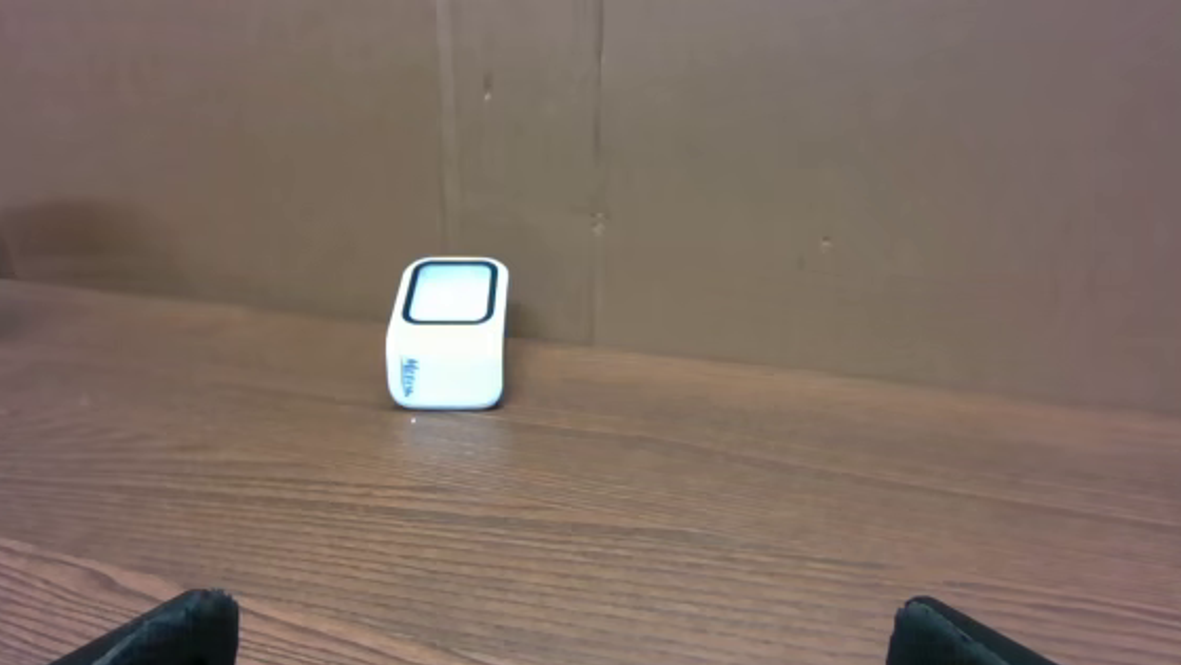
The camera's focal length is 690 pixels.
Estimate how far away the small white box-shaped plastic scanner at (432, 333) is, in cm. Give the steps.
Actual size ≈ 8.7 cm
Opposite edges: (389, 333), (502, 333)
Size in the image = 502 − 389 = 113 px
Depth = focal length × actual size ÷ size in the image = 690 × 8.7 ÷ 113 = 53.1 cm
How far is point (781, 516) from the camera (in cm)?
41.7
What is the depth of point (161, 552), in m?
0.38
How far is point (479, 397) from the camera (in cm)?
52.9
